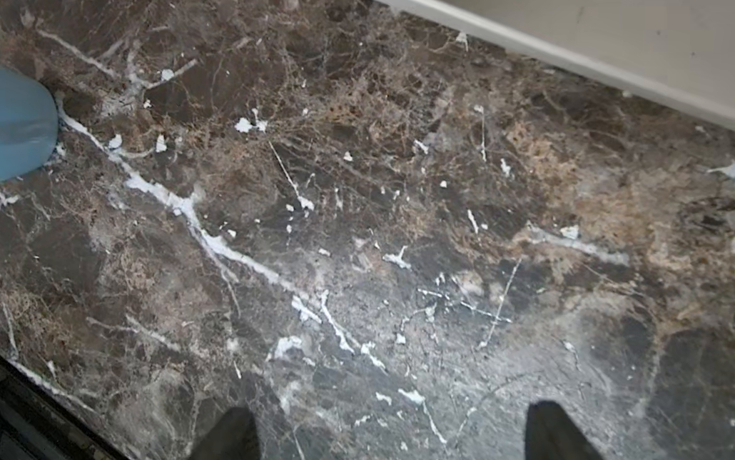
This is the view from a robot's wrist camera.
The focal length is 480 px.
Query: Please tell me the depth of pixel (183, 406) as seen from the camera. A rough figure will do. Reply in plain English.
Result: I'd say 12in.
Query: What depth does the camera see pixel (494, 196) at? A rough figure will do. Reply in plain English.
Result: I'd say 8in.
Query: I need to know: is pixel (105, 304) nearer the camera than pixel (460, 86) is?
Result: Nope.
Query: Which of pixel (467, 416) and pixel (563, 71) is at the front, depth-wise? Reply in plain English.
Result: Pixel (563, 71) is the nearer one.
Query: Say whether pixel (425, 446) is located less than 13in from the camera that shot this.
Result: Yep.
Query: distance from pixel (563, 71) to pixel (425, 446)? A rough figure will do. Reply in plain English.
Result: 7in
